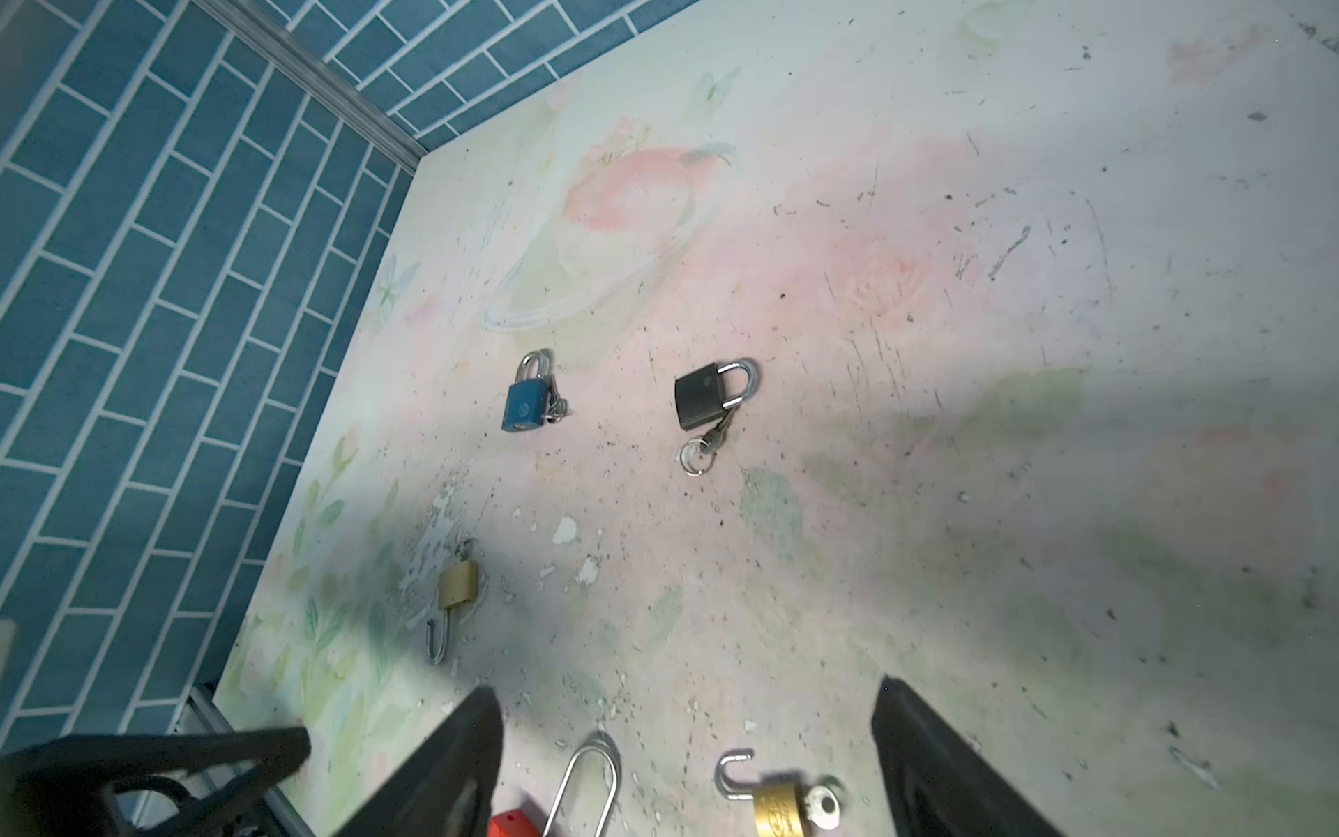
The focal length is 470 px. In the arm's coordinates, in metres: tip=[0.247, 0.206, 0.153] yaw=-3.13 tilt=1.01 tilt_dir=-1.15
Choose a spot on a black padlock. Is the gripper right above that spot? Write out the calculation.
Black padlock: at (704, 405)
Where the gripper would land: (853, 684)
Gap right in the image ~ -0.059 m
Gap up in the image ~ 0.136 m
Image right, in the arm's axes = (cos(yaw), sin(yaw)) = (cos(-3.13), sin(-3.13)) = (-1.000, -0.012)
Image up, in the arm's axes = (-sin(yaw), cos(yaw)) = (0.012, -1.000)
Move = gap right * image right + gap up * image up = -0.059 * (-1.000, -0.012) + 0.136 * (0.012, -1.000) = (0.061, -0.135) m
Goal = tip + move = (0.247, 0.206) + (0.061, -0.135) = (0.308, 0.071) m
Length of the move = sqrt(0.061**2 + (-0.135)**2) = 0.148 m
Lined up (within 0.02 m)? 0.148 >= 0.02, so no
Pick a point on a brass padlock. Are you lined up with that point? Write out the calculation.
Brass padlock: at (783, 809)
Where the gripper would land: (853, 684)
Gap right in the image ~ -0.034 m
Gap up in the image ~ -0.044 m
Image right, in the arm's axes = (cos(yaw), sin(yaw)) = (cos(-3.13), sin(-3.13)) = (-1.000, -0.012)
Image up, in the arm's axes = (-sin(yaw), cos(yaw)) = (0.012, -1.000)
Move = gap right * image right + gap up * image up = -0.034 * (-1.000, -0.012) + (-0.044) * (0.012, -1.000) = (0.033, 0.044) m
Goal = tip + move = (0.247, 0.206) + (0.033, 0.044) = (0.280, 0.250) m
Length of the move = sqrt(0.033**2 + 0.044**2) = 0.055 m
Lined up (within 0.02 m)? 0.055 >= 0.02, so no
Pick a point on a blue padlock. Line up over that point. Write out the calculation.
Blue padlock: at (537, 405)
Where the gripper would land: (853, 684)
Gap right in the image ~ -0.204 m
Gap up in the image ~ 0.176 m
Image right, in the arm's axes = (cos(yaw), sin(yaw)) = (cos(-3.13), sin(-3.13)) = (-1.000, -0.012)
Image up, in the arm's axes = (-sin(yaw), cos(yaw)) = (0.012, -1.000)
Move = gap right * image right + gap up * image up = -0.204 * (-1.000, -0.012) + 0.176 * (0.012, -1.000) = (0.206, -0.174) m
Goal = tip + move = (0.247, 0.206) + (0.206, -0.174) = (0.453, 0.032) m
Length of the move = sqrt(0.206**2 + (-0.174)**2) = 0.270 m
Lined up before the move (within 0.02 m)? 0.270 >= 0.02, so no
